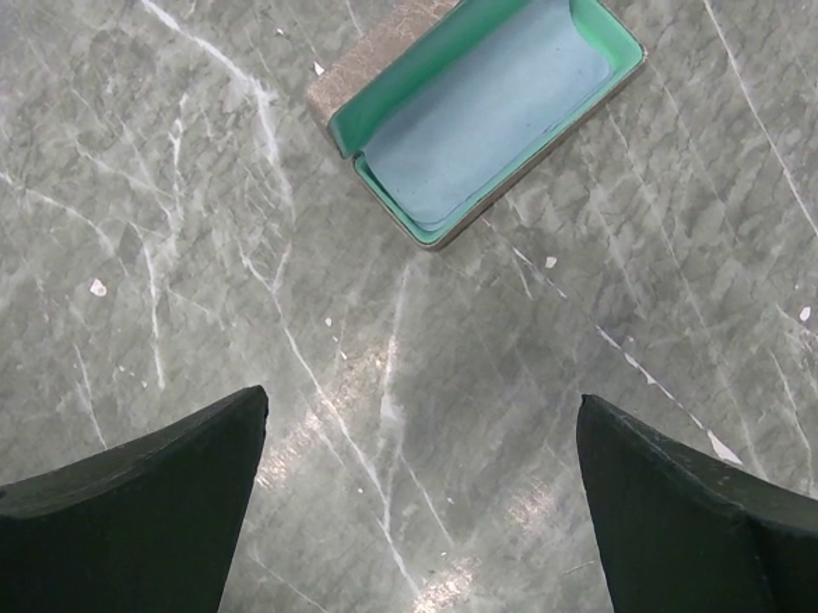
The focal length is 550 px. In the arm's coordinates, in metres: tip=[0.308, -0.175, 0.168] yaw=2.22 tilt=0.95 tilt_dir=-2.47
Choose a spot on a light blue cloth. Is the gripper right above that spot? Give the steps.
Light blue cloth: at (501, 98)
Spot straight below the gripper: (442, 391)
Offset right in the image ≈ 0.031 m
Offset up in the image ≈ 0.160 m
Image right, in the arm's axes = (cos(yaw), sin(yaw)) = (cos(2.22), sin(2.22)) = (-0.605, 0.797)
Image up, in the arm's axes = (-sin(yaw), cos(yaw)) = (-0.797, -0.605)
Move = offset right · image right + offset up · image up = 0.031 · (-0.605, 0.797) + 0.160 · (-0.797, -0.605) = (-0.146, -0.072) m
New position = tip + move = (0.308, -0.175) + (-0.146, -0.072) = (0.162, -0.247) m
Length of the move = √((-0.146)² + (-0.072)²) = 0.163 m
Lined up (within 0.02 m)? 0.163 ≥ 0.02, so no
